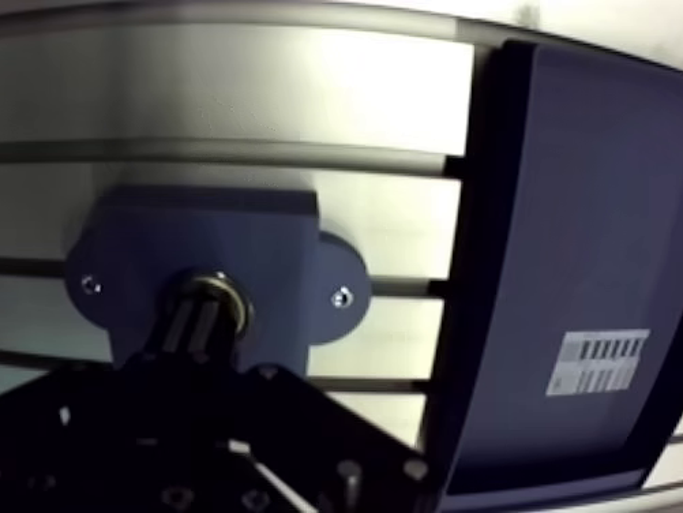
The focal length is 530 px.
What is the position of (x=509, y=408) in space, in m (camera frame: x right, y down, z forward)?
(0.080, 0.070, 0.229)

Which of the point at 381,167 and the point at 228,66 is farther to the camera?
the point at 381,167

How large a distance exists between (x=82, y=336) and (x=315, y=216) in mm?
121

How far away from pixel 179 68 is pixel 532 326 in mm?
171

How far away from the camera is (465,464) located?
0.241 m

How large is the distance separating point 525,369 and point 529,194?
8.2cm

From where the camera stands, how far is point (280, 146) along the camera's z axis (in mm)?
183

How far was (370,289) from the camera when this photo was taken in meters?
0.208

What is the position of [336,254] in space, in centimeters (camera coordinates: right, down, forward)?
(-0.2, -0.1, 18.6)

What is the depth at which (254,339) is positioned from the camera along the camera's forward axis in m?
0.177

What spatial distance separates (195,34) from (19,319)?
0.476 feet

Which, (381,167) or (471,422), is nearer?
(381,167)

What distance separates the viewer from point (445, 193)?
18.9cm

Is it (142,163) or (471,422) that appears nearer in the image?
(142,163)

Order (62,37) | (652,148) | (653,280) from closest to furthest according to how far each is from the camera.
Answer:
(62,37)
(652,148)
(653,280)

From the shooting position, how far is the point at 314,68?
16.7 cm

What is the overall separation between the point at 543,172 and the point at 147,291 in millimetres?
147

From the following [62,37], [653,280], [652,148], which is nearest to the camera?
[62,37]

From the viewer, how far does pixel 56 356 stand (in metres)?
0.212

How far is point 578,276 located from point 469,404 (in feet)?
0.229

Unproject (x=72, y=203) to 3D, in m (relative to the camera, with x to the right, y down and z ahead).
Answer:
(-0.102, -0.021, 0.179)

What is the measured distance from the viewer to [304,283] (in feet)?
0.561

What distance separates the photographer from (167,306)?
0.545 ft
